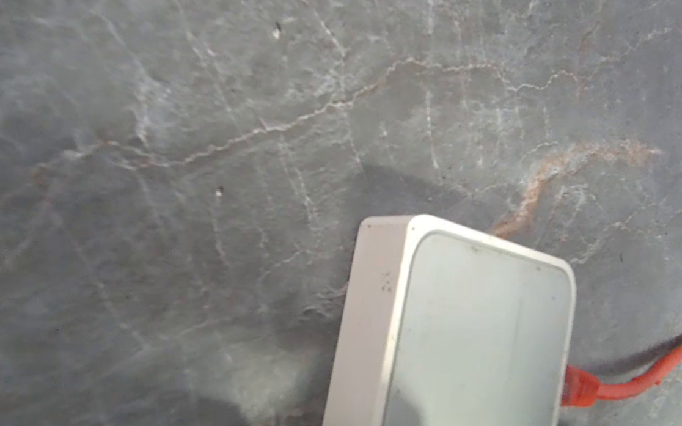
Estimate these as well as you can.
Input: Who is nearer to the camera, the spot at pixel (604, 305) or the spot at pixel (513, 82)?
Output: the spot at pixel (513, 82)
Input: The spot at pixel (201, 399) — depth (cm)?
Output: 9.3 centimetres
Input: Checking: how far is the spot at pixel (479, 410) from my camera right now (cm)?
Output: 10.7 centimetres
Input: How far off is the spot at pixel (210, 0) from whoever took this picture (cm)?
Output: 9.7 centimetres
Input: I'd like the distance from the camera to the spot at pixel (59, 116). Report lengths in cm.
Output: 8.2 centimetres
